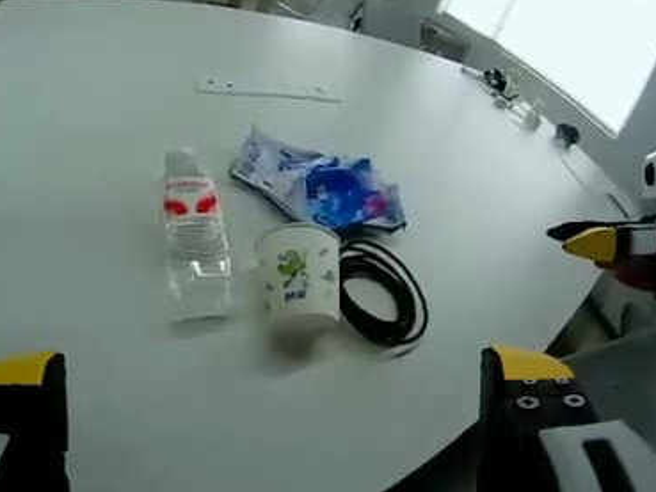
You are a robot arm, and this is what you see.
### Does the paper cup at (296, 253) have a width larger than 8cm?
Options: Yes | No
No

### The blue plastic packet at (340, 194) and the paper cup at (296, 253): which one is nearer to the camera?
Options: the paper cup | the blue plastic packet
the paper cup

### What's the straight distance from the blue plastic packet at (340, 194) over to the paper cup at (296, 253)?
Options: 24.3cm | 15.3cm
15.3cm

